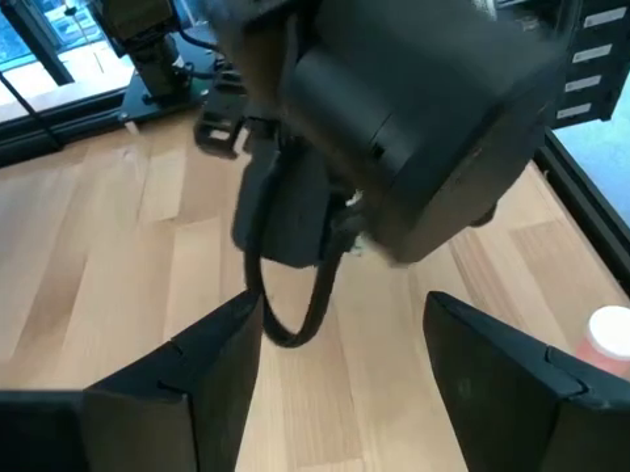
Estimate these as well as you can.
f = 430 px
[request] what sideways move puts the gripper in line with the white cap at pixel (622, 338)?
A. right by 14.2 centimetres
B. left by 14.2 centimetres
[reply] A. right by 14.2 centimetres
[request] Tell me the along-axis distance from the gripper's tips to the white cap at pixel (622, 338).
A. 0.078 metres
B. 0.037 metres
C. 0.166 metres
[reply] A. 0.078 metres
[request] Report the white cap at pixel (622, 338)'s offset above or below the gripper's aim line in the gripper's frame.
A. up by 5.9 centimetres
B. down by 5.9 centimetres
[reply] B. down by 5.9 centimetres
